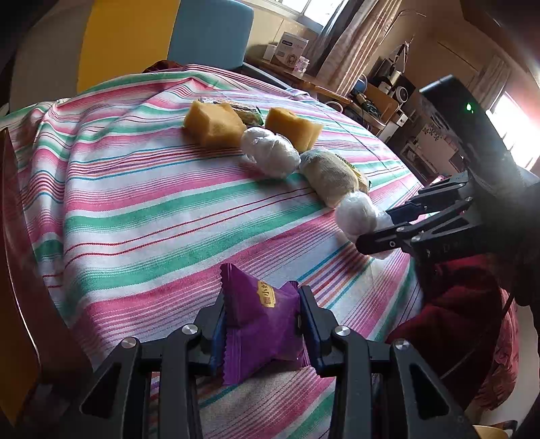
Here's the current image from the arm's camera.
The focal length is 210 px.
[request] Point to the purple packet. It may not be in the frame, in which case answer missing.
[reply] (260, 324)
